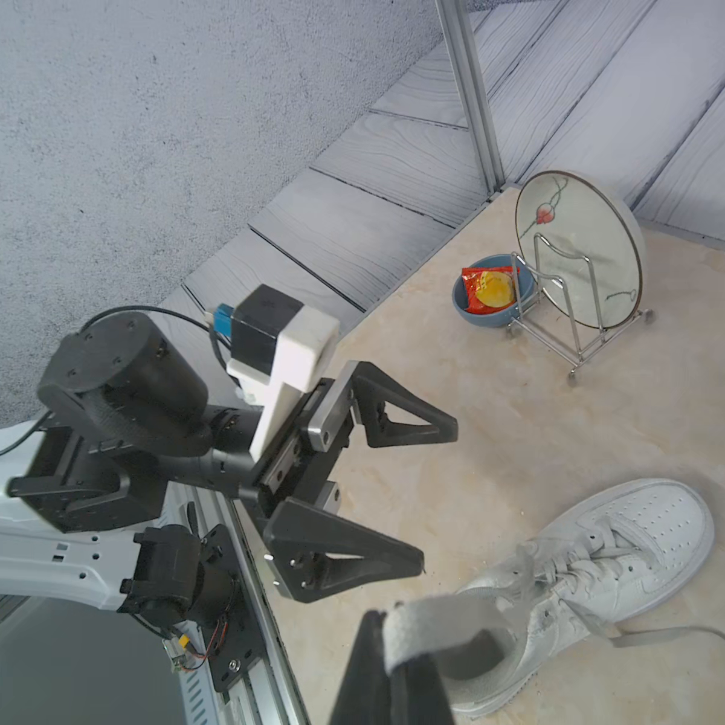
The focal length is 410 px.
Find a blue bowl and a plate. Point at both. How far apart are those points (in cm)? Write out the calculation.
Blue bowl: at (502, 260), depth ≈ 59.9 cm
Plate: at (570, 209), depth ≈ 42.3 cm
Difference across the image ≈ 2.3 cm
Depth difference = 59.9 - 42.3 = 17.6 cm
Straight-line distance = sqrt(difference across the image^2 + depth difference^2) = sqrt(2.3^2 + 17.6^2) = 17.7 cm
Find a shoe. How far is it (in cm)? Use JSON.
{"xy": [623, 550], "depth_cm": 31.9}
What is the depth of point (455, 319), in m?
0.628
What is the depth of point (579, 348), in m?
0.504
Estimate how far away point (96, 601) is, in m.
0.404
